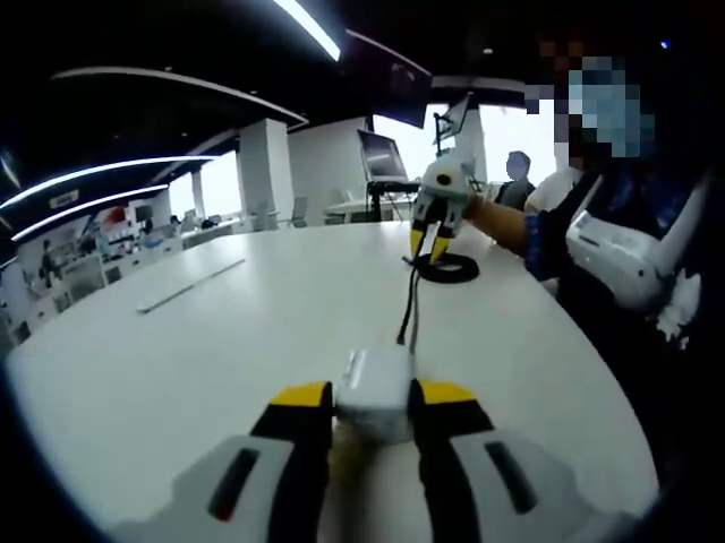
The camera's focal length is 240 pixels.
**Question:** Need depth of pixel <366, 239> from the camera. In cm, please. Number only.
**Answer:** 59.9

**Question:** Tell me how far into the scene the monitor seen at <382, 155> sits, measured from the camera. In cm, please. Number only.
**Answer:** 96.5

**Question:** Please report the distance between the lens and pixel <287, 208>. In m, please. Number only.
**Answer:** 4.425

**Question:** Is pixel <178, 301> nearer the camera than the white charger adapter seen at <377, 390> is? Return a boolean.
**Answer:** false

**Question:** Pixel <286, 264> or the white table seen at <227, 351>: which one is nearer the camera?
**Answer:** white table seen at <227, 351>

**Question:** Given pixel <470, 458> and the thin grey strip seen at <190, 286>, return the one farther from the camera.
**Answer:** thin grey strip seen at <190, 286>

